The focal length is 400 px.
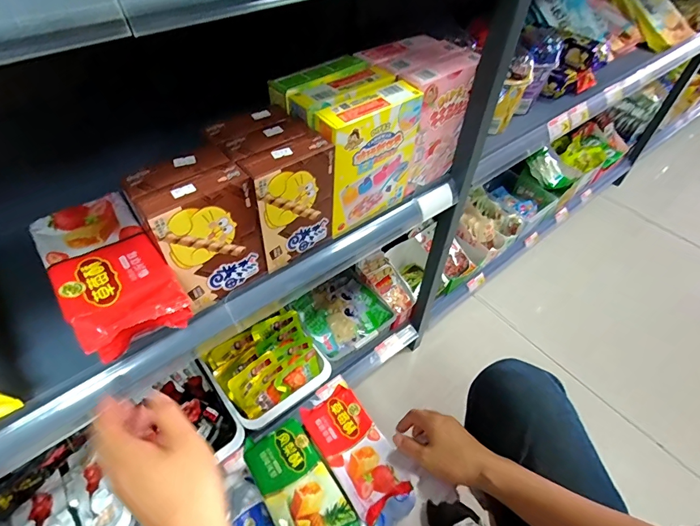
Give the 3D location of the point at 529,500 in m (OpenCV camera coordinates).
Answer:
(0.191, 0.253, 0.422)

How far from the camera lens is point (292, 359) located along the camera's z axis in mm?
843

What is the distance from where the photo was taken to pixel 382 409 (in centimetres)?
99.3

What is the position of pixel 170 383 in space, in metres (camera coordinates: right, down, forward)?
(-0.371, 0.249, 0.820)

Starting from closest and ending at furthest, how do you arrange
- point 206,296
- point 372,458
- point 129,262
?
point 129,262, point 206,296, point 372,458

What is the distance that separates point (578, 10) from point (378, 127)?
0.858 m

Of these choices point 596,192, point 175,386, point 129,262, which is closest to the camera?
point 129,262

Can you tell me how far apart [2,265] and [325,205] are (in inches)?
17.10

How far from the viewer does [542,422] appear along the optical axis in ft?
1.563

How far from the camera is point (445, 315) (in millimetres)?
1140

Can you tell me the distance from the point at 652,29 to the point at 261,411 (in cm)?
143.7

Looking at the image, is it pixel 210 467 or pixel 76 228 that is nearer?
pixel 210 467

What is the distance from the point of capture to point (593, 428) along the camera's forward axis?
1005 millimetres

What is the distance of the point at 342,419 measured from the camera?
643 mm

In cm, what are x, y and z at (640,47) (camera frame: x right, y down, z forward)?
(81.1, -60.1, 110.6)

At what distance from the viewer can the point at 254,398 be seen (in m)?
0.755

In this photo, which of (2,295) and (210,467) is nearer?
(210,467)

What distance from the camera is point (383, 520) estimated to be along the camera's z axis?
651mm

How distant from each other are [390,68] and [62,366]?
529 millimetres

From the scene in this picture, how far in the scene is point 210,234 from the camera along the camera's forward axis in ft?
1.358

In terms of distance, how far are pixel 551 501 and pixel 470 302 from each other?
77.5cm

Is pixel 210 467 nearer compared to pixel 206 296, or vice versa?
pixel 210 467

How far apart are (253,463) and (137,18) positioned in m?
0.572
